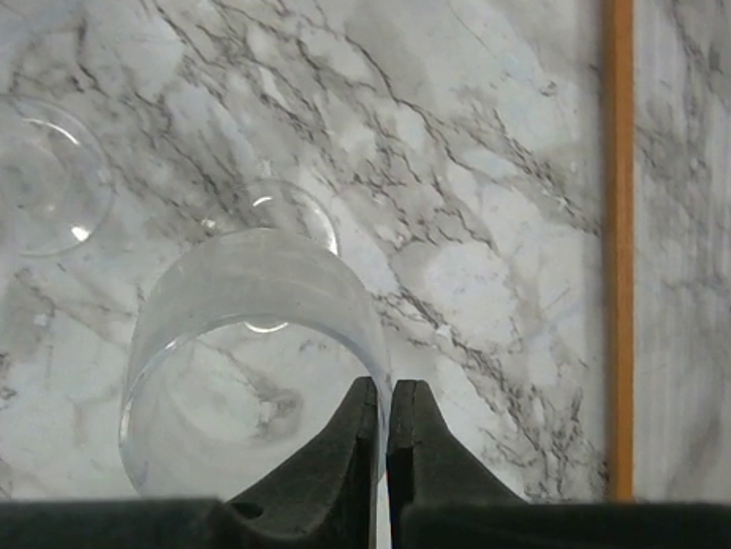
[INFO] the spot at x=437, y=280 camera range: 32 cm
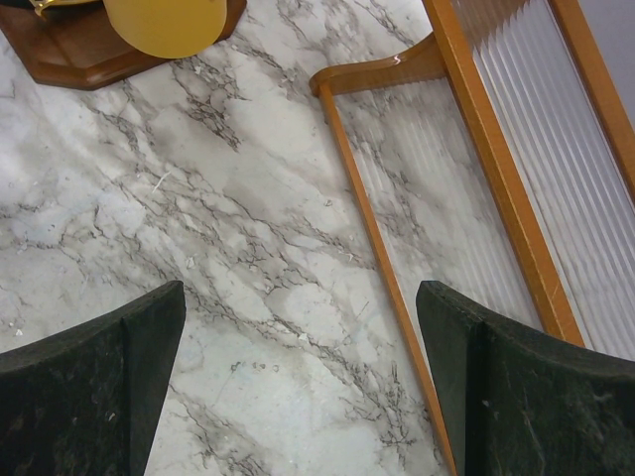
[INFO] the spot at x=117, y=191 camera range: 34 cm
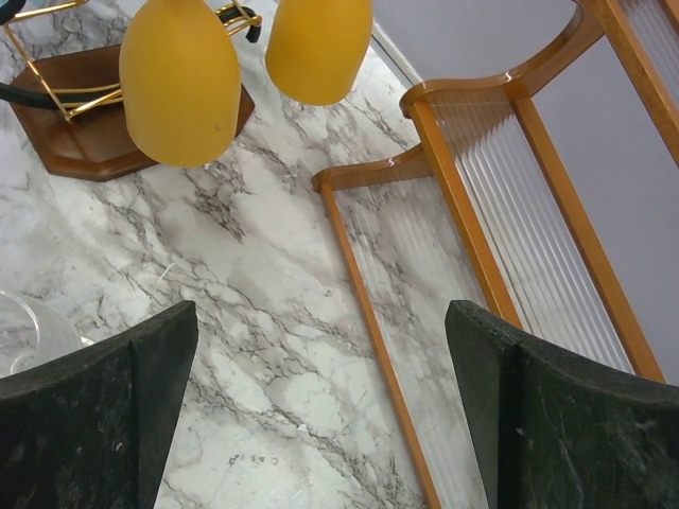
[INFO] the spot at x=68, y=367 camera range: 9 cm
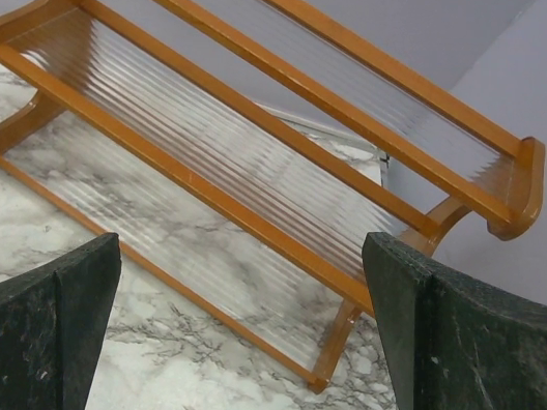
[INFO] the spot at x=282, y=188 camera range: 62 cm
